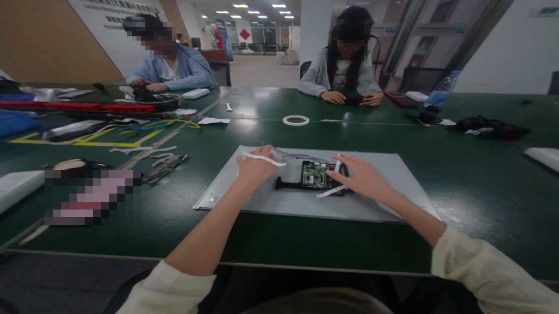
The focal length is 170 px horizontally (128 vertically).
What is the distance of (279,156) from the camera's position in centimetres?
45.9

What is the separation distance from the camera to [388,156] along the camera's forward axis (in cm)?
45.3

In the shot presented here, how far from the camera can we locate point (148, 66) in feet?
4.384

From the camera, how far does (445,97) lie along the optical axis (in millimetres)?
791

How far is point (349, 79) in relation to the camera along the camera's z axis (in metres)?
1.136

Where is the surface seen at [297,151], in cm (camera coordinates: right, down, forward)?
(5.3, -2.1, 48.4)

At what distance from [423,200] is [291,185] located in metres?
0.272

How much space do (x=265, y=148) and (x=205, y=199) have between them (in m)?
0.187

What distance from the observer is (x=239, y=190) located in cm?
29.7

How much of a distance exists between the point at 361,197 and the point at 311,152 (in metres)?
0.211

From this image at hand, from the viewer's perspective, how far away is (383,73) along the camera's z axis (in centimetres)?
277.3

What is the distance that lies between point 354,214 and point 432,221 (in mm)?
114

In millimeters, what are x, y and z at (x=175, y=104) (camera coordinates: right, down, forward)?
(-485, -328, 855)

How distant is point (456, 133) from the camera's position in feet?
1.977

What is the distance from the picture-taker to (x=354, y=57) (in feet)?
3.369

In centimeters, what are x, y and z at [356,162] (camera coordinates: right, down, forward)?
(15.6, 1.6, 33.2)

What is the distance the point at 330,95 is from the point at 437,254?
0.894 metres

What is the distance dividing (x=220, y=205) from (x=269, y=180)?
5.07 inches
